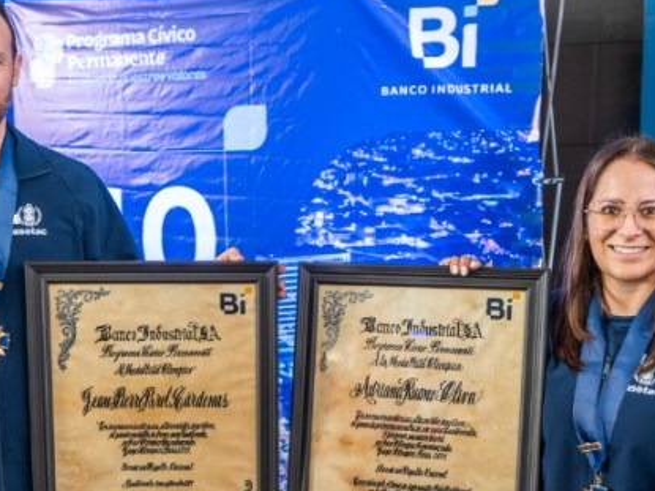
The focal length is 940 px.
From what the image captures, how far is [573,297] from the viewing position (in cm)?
153

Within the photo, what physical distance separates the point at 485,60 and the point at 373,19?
1.44ft

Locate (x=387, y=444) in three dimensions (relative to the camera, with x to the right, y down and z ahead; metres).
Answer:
(0.10, 0.32, 1.48)

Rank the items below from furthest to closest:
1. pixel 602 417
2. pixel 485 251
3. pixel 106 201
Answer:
pixel 485 251 > pixel 106 201 > pixel 602 417

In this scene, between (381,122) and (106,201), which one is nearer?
(106,201)

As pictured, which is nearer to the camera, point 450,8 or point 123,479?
point 123,479

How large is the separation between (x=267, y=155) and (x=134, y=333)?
208 centimetres

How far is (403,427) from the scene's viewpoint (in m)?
1.47

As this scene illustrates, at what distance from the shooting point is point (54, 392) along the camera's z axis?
154cm

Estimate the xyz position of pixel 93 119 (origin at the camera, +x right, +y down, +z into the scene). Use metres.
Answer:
(-0.94, -0.51, 3.78)

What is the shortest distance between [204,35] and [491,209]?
4.21ft

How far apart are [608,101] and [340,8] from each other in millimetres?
1159

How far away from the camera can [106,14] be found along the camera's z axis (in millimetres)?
3719

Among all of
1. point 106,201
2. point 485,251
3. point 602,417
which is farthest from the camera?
point 485,251

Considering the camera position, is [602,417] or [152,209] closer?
[602,417]

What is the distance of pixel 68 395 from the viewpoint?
1.54 meters

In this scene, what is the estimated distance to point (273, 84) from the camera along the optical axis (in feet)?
11.6

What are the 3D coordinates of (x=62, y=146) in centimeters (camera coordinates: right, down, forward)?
(-109, -41, 383)

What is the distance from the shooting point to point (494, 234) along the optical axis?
3.28m

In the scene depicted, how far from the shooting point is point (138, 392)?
5.06 ft

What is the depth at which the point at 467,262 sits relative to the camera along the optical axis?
4.86ft

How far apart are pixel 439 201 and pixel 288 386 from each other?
88 cm

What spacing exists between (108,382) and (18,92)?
8.63 ft
